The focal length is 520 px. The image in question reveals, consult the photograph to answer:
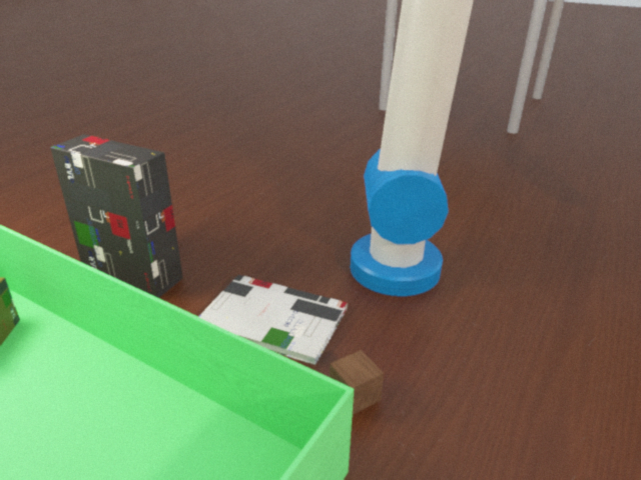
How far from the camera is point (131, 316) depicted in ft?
2.028

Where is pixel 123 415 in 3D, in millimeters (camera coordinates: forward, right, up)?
(585, -220, -197)

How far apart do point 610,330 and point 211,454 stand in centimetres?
55.6

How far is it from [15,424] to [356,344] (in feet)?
1.329

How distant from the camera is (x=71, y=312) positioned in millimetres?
701

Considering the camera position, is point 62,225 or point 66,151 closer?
point 66,151

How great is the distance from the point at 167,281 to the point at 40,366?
0.202 m

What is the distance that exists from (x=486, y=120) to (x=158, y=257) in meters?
1.097

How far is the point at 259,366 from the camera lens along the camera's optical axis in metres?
0.524

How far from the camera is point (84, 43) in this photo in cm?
232.2

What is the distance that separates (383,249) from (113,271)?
0.406 meters

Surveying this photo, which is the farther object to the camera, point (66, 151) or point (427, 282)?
point (427, 282)

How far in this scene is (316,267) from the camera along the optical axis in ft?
2.779

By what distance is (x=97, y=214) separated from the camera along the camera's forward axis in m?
0.737

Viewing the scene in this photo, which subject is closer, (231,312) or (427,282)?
(231,312)

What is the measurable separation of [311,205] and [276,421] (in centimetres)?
54.7

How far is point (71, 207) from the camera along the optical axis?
0.756 meters

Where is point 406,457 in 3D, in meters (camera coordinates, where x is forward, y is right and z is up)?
(0.548, 0.090, -0.229)

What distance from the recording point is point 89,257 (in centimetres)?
79.5

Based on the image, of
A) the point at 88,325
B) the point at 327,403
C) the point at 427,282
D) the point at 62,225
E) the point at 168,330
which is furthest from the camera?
the point at 62,225

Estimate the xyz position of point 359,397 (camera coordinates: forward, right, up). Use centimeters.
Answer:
(58.6, 4.3, -17.7)

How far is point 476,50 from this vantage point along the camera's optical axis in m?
2.338

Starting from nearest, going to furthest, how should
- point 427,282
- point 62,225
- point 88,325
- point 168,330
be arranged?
point 168,330
point 88,325
point 427,282
point 62,225
